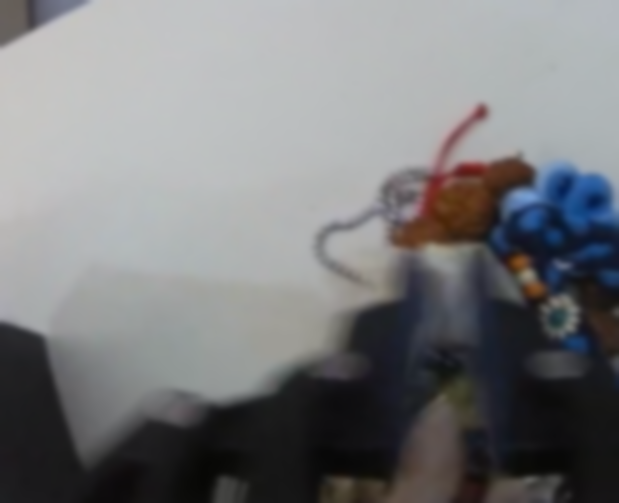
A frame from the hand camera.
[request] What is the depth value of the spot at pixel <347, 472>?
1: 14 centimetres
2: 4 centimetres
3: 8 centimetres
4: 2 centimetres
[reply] 3
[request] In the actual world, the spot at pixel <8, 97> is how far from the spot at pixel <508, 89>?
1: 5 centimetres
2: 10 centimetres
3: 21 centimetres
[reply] 3
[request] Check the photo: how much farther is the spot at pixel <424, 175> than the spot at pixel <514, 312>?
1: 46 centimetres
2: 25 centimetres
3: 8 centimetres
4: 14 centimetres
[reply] 3
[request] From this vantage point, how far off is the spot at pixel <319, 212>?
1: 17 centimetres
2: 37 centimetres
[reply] 1
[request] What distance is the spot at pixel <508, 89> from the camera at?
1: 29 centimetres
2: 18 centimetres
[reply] 2
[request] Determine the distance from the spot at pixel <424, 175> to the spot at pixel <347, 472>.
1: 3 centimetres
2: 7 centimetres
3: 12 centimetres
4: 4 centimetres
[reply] 3
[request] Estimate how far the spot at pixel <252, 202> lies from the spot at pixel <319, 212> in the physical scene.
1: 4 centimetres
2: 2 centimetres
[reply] 2
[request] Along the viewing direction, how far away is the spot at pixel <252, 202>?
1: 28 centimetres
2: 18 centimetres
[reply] 2
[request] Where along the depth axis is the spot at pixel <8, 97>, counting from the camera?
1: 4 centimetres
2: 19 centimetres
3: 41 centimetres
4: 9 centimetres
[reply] 2
